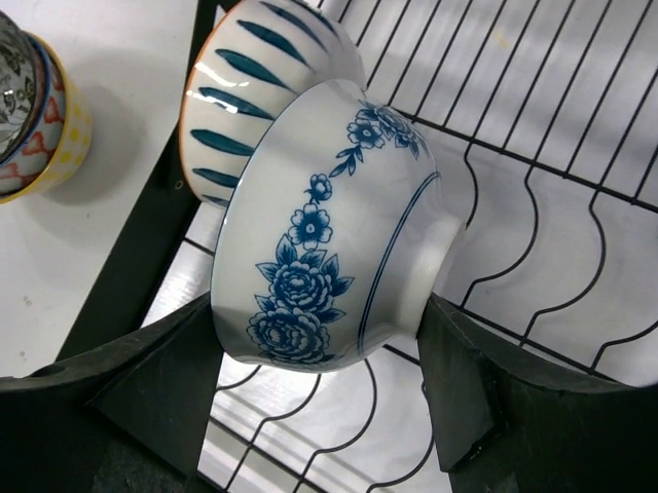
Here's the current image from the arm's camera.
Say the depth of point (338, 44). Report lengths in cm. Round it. 18 cm
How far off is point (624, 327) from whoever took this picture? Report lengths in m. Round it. 0.21 m
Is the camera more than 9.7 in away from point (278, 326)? no
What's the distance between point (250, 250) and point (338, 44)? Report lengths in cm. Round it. 11 cm
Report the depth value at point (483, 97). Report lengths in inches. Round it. 9 in
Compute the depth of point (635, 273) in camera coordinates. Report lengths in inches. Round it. 8 in
